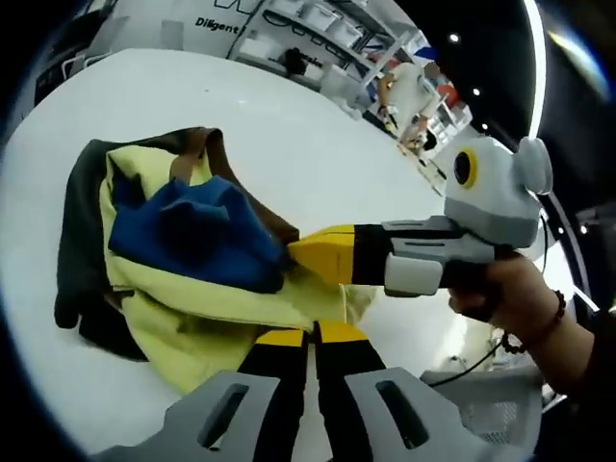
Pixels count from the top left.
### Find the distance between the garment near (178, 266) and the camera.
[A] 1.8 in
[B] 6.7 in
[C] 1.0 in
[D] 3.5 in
[D]

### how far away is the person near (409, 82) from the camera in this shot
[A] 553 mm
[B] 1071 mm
[B]

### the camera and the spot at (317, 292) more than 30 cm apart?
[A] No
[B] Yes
[A]

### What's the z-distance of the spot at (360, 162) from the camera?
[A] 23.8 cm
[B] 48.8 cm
[B]

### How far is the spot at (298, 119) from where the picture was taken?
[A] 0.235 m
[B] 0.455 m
[B]

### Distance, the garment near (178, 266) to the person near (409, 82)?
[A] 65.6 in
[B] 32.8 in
[A]

